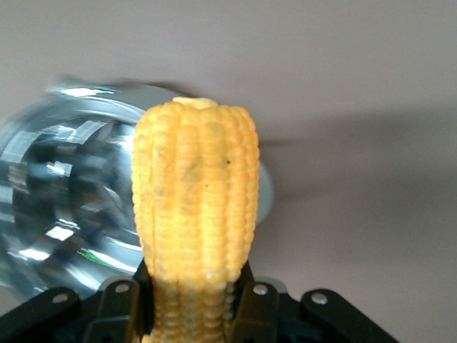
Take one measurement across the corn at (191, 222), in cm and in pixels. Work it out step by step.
True span: about 4.5 cm
Edges: (136, 222), (255, 222)
Apparent span = 255 - 136 = 119 px
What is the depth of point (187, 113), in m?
0.123
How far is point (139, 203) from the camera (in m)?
0.126
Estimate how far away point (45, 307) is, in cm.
10.5
